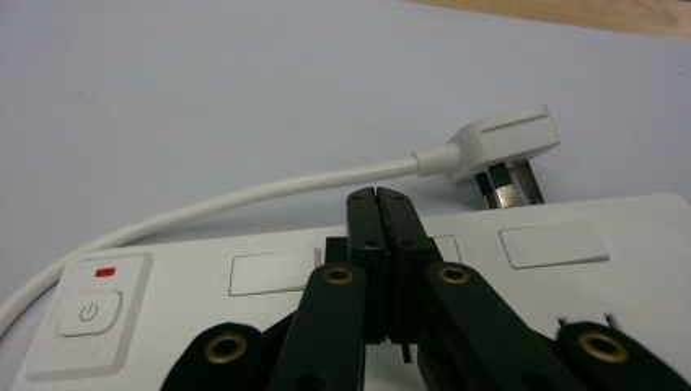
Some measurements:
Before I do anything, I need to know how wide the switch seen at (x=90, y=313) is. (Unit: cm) 1.8
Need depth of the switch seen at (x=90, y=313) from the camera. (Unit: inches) 4.3
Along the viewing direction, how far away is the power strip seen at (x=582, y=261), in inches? 4.2
